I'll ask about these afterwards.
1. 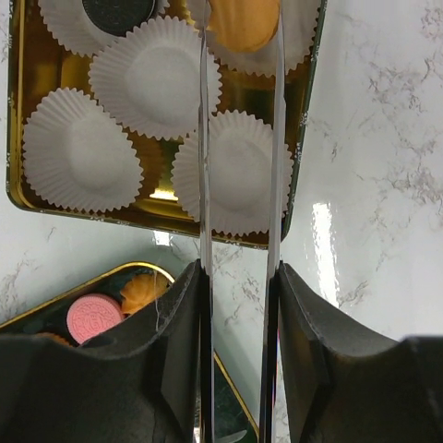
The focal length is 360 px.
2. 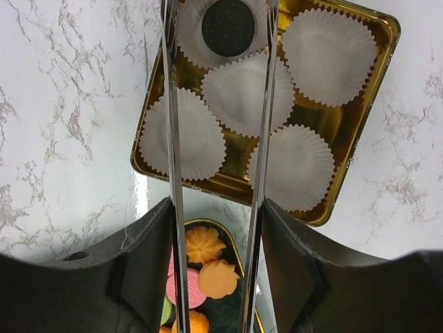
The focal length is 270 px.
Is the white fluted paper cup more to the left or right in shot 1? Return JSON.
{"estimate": "left"}
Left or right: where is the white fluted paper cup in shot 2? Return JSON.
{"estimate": "right"}
